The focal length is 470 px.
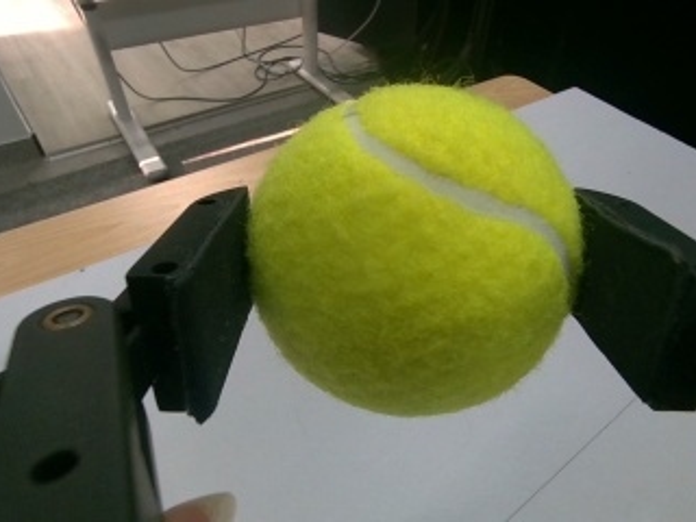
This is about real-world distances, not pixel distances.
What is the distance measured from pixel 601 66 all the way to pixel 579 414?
127.2 centimetres

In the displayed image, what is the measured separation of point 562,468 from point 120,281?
31.6cm

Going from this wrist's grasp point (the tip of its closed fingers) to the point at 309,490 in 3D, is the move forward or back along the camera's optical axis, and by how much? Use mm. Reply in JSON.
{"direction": "forward", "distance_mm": 141}

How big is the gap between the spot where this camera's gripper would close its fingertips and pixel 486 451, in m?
0.205

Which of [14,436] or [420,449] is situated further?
[420,449]

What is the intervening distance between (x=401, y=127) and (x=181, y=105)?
2039 mm

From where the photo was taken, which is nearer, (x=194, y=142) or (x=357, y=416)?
(x=357, y=416)

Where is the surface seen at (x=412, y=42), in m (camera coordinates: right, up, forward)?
(0.261, 0.883, 1.889)

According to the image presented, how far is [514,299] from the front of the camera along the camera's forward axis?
0.218 feet

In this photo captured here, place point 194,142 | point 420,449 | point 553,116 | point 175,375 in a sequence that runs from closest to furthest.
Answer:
point 175,375 < point 420,449 < point 553,116 < point 194,142

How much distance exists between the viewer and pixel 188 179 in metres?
0.473

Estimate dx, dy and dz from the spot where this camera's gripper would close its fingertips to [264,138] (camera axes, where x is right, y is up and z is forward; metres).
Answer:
(-0.317, 0.447, 1.650)

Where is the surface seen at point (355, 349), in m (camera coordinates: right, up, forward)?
(0.001, -0.013, 0.070)

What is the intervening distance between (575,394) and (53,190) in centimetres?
161.8

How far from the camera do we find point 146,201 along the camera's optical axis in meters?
0.449

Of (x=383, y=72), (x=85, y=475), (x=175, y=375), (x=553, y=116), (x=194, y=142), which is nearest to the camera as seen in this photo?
(x=85, y=475)

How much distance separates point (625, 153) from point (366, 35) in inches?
68.00

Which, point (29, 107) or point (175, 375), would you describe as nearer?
point (175, 375)

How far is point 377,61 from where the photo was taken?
2.200 meters

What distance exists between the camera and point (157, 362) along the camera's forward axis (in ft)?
0.256

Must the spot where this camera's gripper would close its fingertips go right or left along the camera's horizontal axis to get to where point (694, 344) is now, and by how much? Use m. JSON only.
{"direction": "right", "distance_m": 0.045}

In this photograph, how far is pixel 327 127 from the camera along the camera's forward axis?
0.074m

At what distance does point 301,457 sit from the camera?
10.26 inches

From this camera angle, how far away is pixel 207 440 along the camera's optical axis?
0.267 meters

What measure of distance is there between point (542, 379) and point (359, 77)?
2047 millimetres

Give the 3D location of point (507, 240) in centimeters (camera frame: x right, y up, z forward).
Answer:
(2.2, 0.3, 6.5)

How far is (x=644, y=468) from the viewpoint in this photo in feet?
0.850
